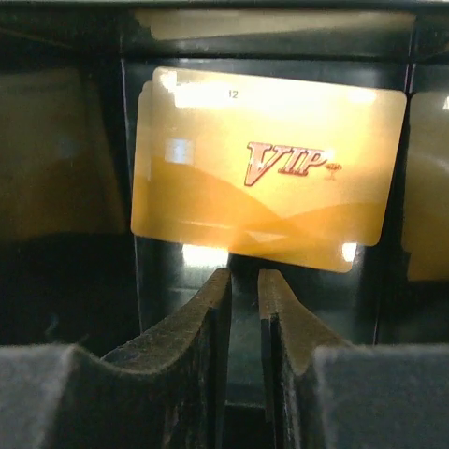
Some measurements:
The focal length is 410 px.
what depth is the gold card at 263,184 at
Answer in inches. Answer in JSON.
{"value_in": 5.7}

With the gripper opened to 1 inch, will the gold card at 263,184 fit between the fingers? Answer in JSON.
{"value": false}

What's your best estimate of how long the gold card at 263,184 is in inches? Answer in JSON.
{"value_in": 3.6}

